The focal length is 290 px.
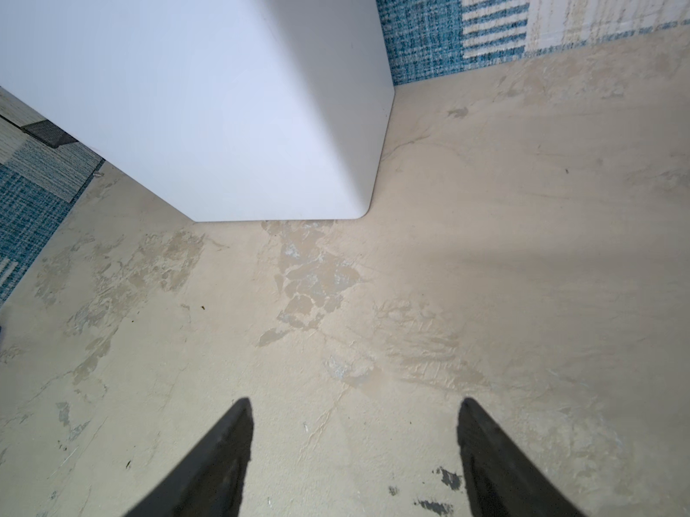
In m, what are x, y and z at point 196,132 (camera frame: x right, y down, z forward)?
(-0.121, -0.097, 0.243)

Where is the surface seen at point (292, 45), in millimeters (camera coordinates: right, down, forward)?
(-31, -120, 175)

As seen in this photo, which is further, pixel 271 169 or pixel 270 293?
pixel 270 293

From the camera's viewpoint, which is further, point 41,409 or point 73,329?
point 73,329

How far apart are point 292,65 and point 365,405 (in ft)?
0.747

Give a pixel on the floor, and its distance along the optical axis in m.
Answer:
(529, 268), 0.223 m

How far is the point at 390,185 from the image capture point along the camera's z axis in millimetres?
314

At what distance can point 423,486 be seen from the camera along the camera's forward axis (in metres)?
0.191

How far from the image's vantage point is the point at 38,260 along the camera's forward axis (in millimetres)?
551

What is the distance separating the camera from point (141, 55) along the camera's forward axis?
189 mm

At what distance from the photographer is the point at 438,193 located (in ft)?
0.939

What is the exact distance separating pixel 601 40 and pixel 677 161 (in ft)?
0.541

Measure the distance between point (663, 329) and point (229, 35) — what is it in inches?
12.22

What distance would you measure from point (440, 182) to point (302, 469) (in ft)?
0.870

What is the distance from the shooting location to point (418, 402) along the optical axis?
21.3cm

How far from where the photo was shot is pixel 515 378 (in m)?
0.197

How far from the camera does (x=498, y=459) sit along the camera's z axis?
0.069 metres

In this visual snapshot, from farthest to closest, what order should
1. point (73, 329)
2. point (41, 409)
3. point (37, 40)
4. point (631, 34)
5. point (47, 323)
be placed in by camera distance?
1. point (47, 323)
2. point (73, 329)
3. point (41, 409)
4. point (631, 34)
5. point (37, 40)
